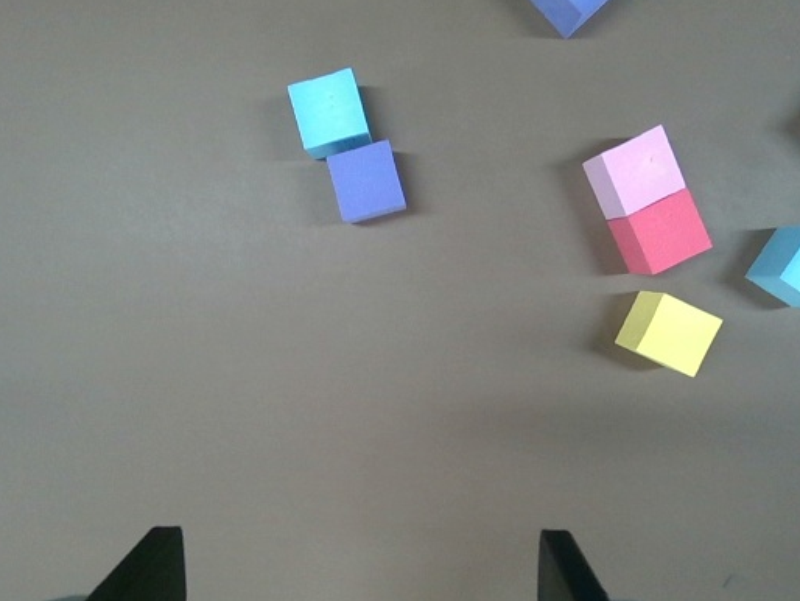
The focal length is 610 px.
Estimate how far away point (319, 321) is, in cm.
62.8
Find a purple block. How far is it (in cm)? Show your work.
Pixel: (364, 173)
Edges: (357, 148), (375, 217)
Apparent size = √((375 − 357)² + (217 − 148)²) = 71 px
Physical size ≈ 6.5 cm
Distance = focal length × physical size ÷ apparent size = 610 × 6.5 ÷ 71 = 55.8 cm
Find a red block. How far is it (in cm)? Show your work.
Pixel: (662, 235)
Edges: (648, 208), (673, 265)
Apparent size = √((673 − 648)² + (265 − 208)²) = 62 px
Physical size ≈ 5.8 cm
Distance = focal length × physical size ÷ apparent size = 610 × 5.8 ÷ 62 = 57.1 cm
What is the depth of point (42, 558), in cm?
66.4
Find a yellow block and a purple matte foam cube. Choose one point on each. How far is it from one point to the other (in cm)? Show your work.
Yellow block: at (668, 330), depth ≈ 56.2 cm
Purple matte foam cube: at (637, 173), depth ≈ 54.8 cm
Gap across the image ≈ 14.7 cm
Depth gap = 56.2 − 54.8 = 1.4 cm
Total distance = √(gap across the image² + depth gap²) = √(14.7² + 1.4²) = 14.8 cm
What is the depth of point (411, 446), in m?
0.644
